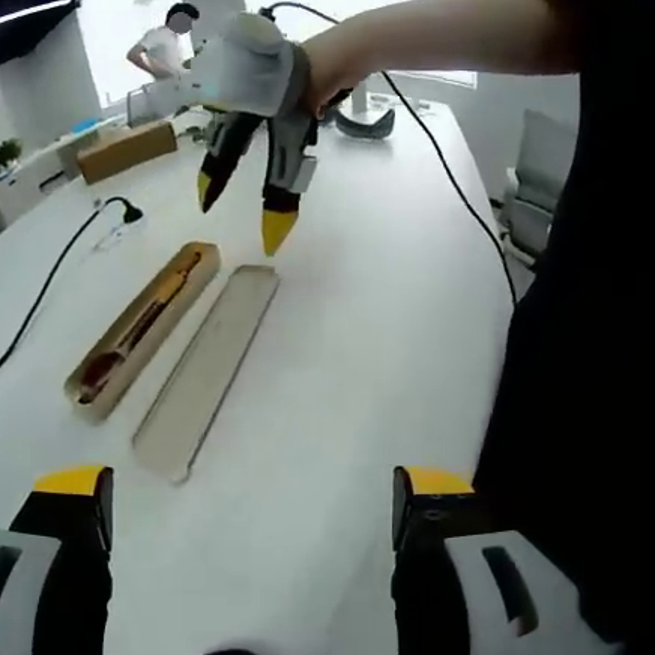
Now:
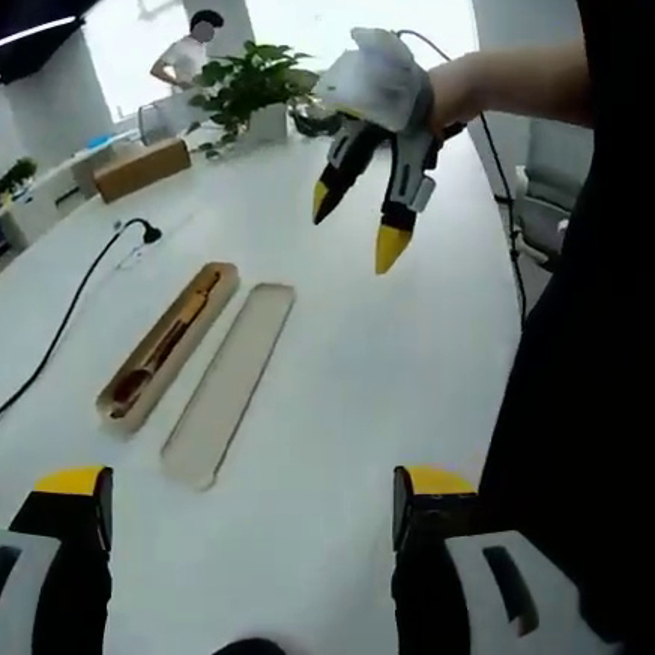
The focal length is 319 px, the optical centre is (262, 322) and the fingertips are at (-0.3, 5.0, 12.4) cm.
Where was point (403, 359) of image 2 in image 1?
[388, 351]
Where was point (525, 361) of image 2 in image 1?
[515, 359]
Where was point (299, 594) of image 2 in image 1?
[281, 598]
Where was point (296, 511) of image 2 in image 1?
[277, 509]
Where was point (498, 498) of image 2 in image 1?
[495, 497]
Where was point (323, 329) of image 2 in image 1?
[307, 315]
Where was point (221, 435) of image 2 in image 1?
[197, 424]
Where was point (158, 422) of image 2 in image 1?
[130, 408]
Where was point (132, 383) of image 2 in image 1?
[103, 366]
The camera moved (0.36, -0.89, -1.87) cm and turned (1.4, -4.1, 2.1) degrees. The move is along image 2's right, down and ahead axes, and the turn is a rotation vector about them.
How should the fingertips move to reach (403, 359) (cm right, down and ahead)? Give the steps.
Match in image 1: (388, 351)
Lens distortion: too large to triangulate
Depth ≈ 28.2 cm
Right of the camera ≈ 13.5 cm
Down from the camera ≈ 3.5 cm
Offset = (right, down, depth) - fingertips = (13.5, 3.5, 28.2) - (-0.3, 5.0, 12.4) = (13.8, -1.5, 15.8) cm
Between the fingers? no
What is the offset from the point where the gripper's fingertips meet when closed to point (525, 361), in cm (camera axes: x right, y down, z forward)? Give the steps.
Match in image 1: (515, 359)
Lens distortion: too large to triangulate
Depth ≈ 22.2 cm
Right of the camera ≈ 24.8 cm
Down from the camera ≈ 3.6 cm
Offset = (right, down, depth) - fingertips = (24.8, 3.6, 22.2) - (-0.3, 5.0, 12.4) = (25.1, -1.4, 9.8) cm
Between the fingers? no
